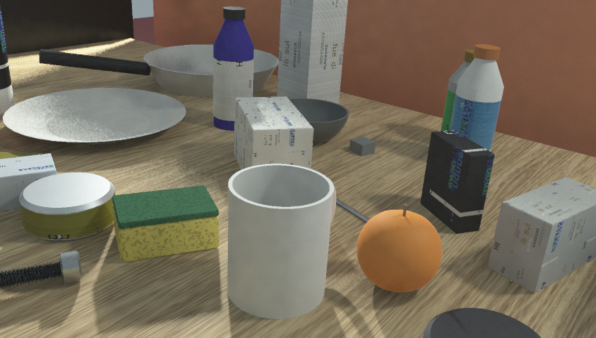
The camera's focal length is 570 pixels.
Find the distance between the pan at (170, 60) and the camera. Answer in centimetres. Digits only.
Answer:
109.0
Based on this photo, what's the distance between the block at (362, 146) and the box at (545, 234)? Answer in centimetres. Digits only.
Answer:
31.7
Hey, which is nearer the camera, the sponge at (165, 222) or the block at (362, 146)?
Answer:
sponge
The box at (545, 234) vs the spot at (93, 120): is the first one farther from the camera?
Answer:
No
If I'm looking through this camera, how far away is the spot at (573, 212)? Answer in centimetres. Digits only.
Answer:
48.6
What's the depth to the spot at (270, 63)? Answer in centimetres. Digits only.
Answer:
107.3
